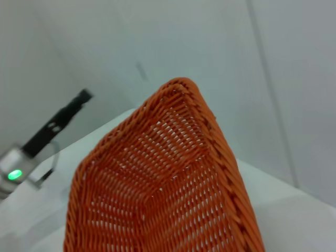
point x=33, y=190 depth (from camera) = 86.4 centimeters
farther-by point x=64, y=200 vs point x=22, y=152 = 15.5 centimeters
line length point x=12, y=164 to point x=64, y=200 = 20.0 centimeters
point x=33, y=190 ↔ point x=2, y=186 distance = 27.3 centimeters
